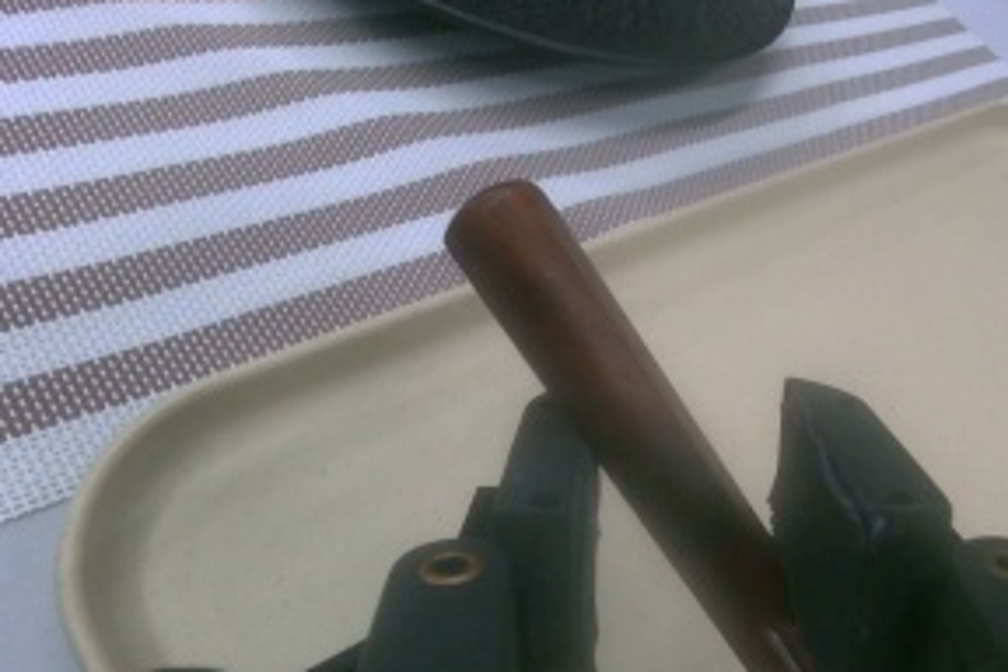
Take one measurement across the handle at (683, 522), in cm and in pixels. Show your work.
Physical size ≈ 1.2 cm
Edges: (655, 541), (736, 487)
Size in the image = √((736 - 655)² + (541 - 487)²) = 97 px
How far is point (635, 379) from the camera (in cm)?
8.6
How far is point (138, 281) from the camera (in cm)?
15.6
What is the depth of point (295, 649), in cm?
12.6
